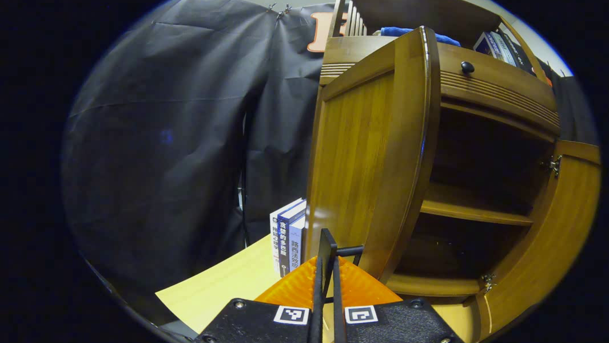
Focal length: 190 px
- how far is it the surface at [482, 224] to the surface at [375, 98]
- 66.0 cm
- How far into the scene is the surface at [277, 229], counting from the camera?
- 42.9 cm
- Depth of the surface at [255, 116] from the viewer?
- 65.4 cm
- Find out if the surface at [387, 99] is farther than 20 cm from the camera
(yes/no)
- No
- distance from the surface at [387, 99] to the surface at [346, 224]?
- 15.2 cm
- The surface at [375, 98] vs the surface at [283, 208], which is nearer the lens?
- The surface at [375, 98]
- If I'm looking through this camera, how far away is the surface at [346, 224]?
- 19.4 cm
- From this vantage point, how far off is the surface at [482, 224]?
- 38.1 cm
